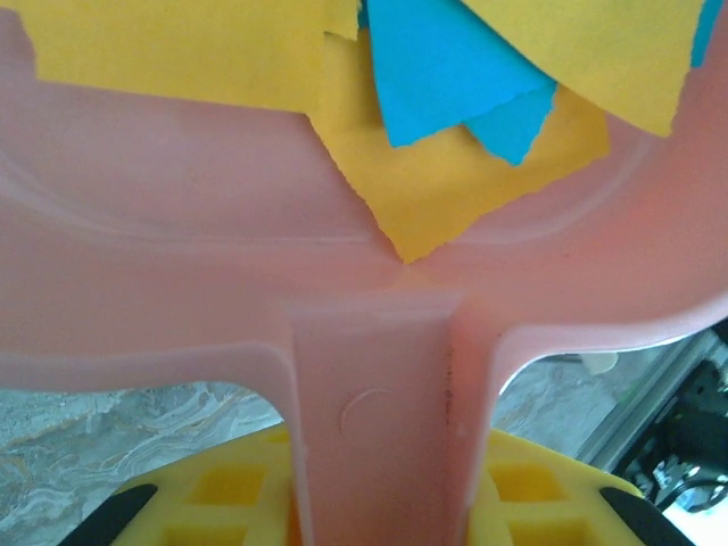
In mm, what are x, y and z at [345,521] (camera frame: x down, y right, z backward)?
(36, -4, -64)

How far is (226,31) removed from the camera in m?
0.068

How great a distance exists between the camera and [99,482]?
289mm

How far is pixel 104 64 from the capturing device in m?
0.068

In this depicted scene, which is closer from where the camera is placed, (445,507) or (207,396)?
(445,507)

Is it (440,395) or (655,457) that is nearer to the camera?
(440,395)

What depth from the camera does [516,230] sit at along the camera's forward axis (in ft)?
0.277

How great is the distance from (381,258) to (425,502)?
0.039 metres

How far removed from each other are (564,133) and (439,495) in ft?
0.215

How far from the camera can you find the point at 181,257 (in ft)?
0.248

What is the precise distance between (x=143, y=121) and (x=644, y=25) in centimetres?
8.3

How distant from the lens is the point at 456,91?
0.241 ft

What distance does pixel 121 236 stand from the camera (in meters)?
0.078

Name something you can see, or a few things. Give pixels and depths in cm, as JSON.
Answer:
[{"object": "pink dustpan", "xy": [170, 273], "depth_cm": 7.0}]

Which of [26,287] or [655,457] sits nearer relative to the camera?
[26,287]

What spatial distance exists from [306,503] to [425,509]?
18 millimetres

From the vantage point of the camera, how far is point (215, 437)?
0.318m

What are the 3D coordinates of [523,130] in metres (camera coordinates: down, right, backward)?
(-0.025, 0.027, -0.079)
